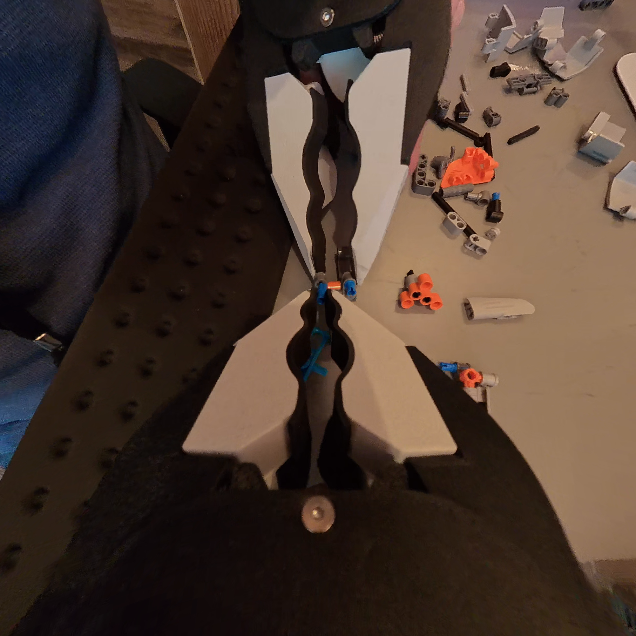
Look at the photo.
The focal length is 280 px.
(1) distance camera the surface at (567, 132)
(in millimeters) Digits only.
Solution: 234
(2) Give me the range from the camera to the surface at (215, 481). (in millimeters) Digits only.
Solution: 58
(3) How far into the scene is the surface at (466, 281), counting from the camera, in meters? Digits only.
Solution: 0.187
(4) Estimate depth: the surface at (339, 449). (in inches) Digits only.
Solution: 6.0
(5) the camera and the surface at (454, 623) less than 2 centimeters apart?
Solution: no
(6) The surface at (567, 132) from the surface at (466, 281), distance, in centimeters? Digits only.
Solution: 17.6
